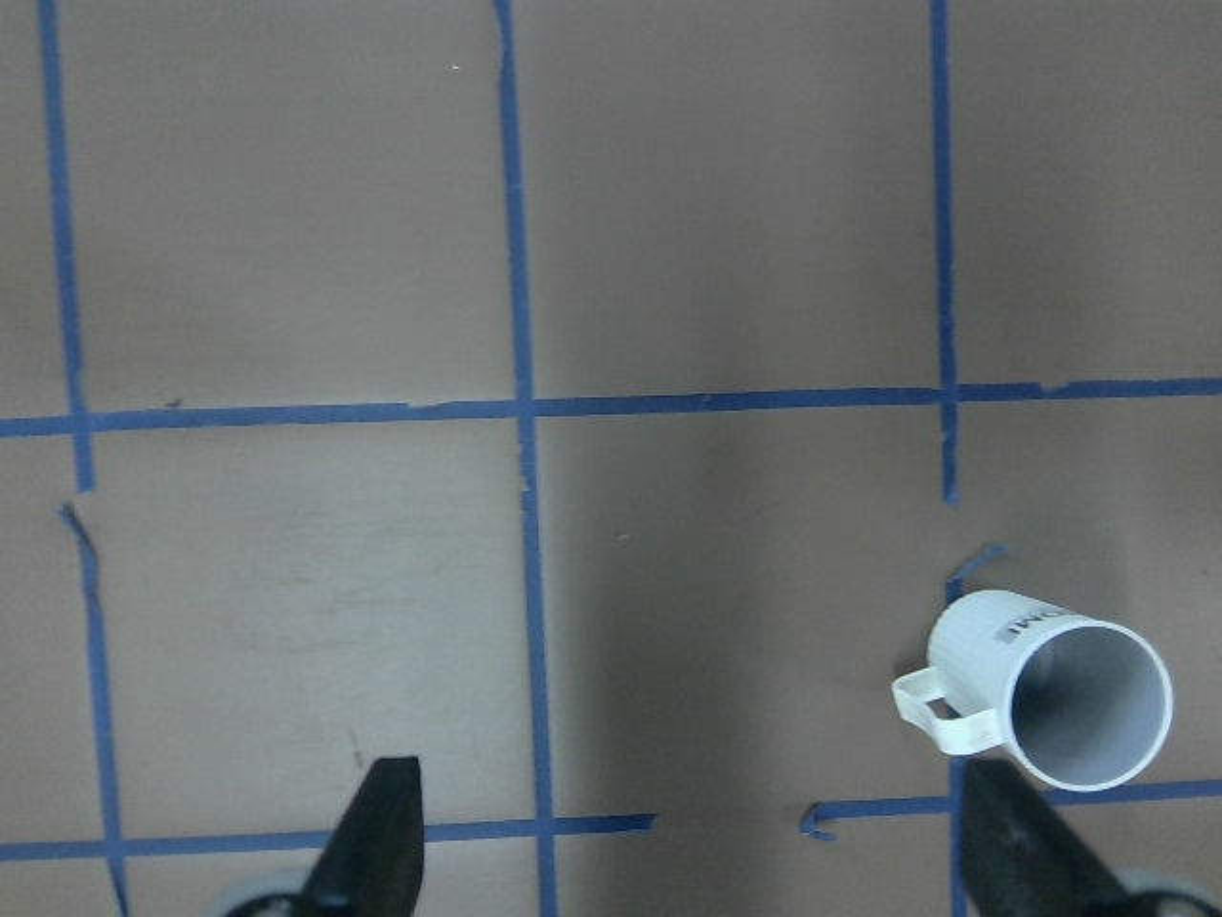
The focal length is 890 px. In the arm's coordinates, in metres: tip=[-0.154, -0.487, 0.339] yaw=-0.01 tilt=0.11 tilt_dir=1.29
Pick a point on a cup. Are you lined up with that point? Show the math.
Cup: pixel (1051, 682)
Going straight down, the gripper lands at: (625, 560)
Gap right in the image ≈ 0.247 m
Gap up in the image ≈ -0.078 m
Image right, in the arm's axes = (cos(yaw), sin(yaw)) = (cos(-0.01), sin(-0.01)) = (1.000, -0.010)
Image up, in the arm's axes = (-sin(yaw), cos(yaw)) = (0.010, 1.000)
Move = gap right × image right + gap up × image up = 0.247 × (1.000, -0.010) + (-0.078) × (0.010, 1.000) = (0.246, -0.080) m
Goal = tip + move = (-0.154, -0.487) + (0.246, -0.080) = (0.092, -0.567) m
Distance to move = √(0.246² + (-0.080)²) = 0.259 m
Lined up (within 0.02 m)? 0.259 ≥ 0.02, so no
